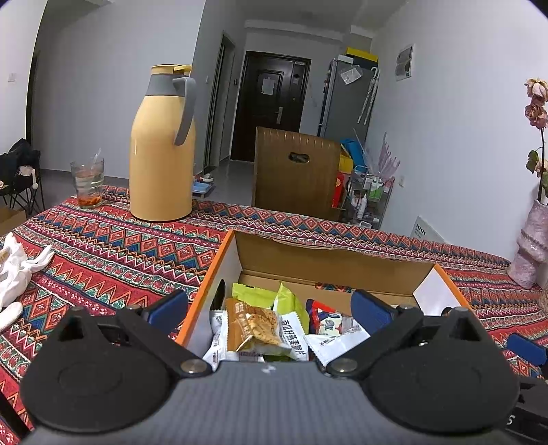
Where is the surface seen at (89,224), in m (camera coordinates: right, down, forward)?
(-0.356, -0.008, 0.416)

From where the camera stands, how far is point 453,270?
479mm

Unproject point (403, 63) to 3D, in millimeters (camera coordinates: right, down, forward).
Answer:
(1154, -1424, 1642)

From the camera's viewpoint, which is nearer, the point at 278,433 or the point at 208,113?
the point at 278,433

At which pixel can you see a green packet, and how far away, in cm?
[288,301], 26.4 cm

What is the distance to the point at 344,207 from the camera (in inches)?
78.42

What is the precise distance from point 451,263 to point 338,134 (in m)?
2.55

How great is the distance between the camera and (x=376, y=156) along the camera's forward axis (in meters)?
2.30

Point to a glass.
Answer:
(87, 183)

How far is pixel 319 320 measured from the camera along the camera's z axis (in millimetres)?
271

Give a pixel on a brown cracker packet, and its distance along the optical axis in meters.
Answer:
(253, 323), 0.187 meters

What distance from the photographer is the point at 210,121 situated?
10.774 ft

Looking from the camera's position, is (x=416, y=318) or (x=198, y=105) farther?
(x=198, y=105)

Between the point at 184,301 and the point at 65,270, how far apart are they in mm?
305

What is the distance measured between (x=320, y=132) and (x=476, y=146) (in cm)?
210.5

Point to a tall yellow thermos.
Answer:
(163, 144)

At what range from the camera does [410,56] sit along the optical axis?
1528 millimetres

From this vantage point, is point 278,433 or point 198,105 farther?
point 198,105

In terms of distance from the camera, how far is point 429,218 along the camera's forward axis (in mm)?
1284

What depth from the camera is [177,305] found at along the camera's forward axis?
12.2cm

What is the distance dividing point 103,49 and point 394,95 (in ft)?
10.65
